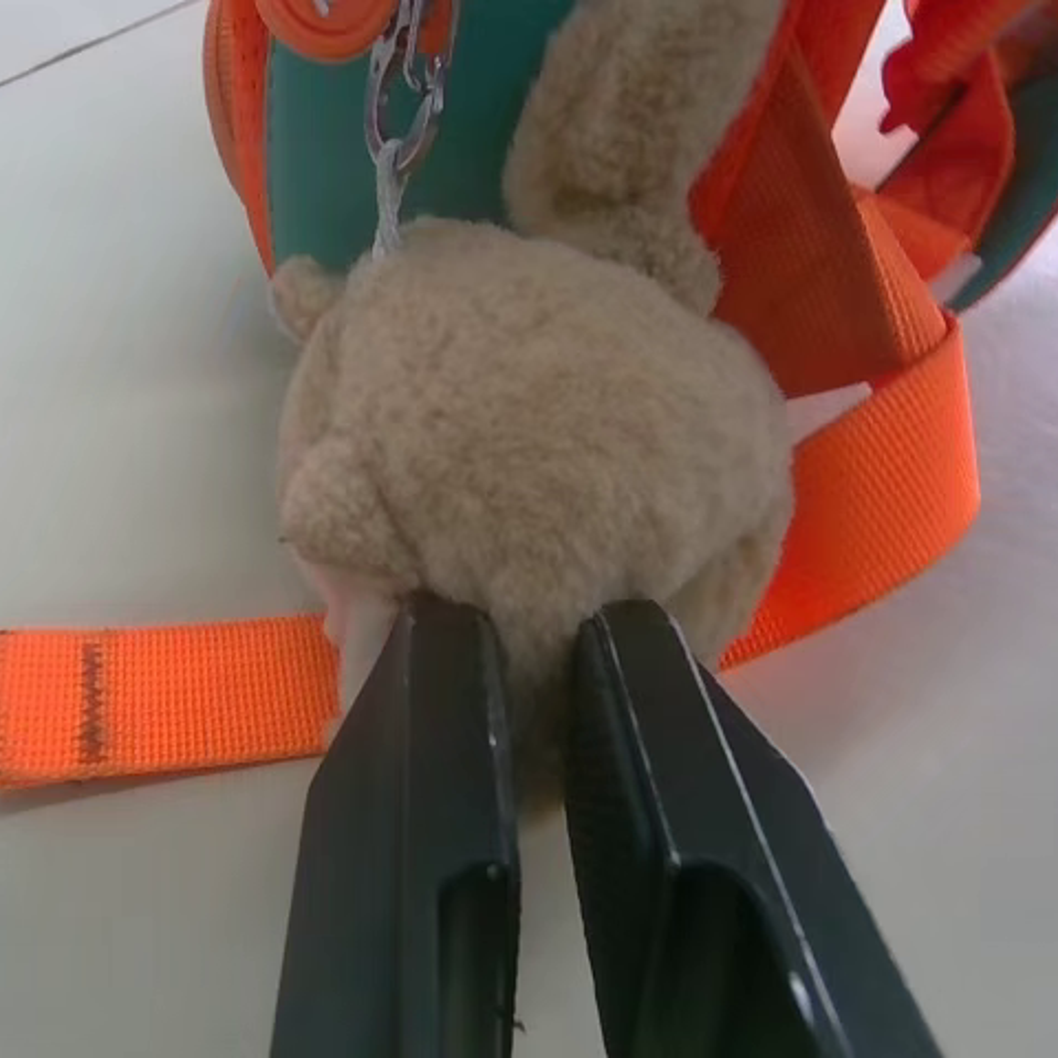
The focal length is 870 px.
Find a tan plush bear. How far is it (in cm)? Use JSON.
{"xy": [527, 417], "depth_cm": 8.4}
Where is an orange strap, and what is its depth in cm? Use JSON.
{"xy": [150, 702], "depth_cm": 13.3}
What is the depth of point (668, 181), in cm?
10.1
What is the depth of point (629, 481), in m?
0.08
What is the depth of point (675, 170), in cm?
10.1
